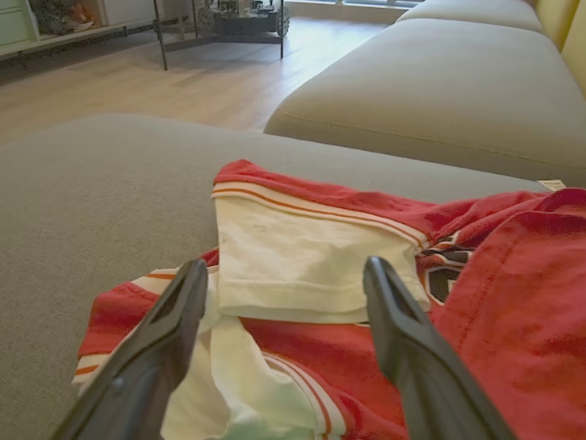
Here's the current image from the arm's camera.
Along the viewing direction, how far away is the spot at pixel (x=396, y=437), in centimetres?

That's 18.4 cm.

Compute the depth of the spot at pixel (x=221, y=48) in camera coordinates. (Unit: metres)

About 2.658 m from the camera.

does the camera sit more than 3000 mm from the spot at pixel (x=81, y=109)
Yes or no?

No

